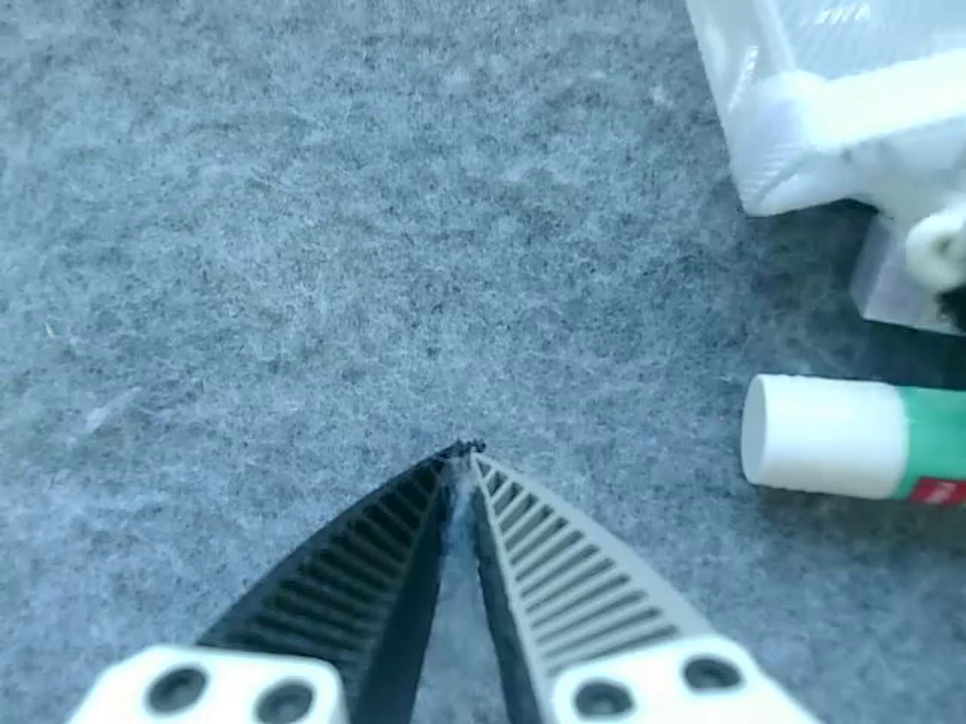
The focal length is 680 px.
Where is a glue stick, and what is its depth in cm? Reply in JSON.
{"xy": [853, 438], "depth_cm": 10.9}
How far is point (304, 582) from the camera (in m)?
0.09
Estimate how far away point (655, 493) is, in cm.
13.0
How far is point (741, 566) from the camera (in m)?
0.13
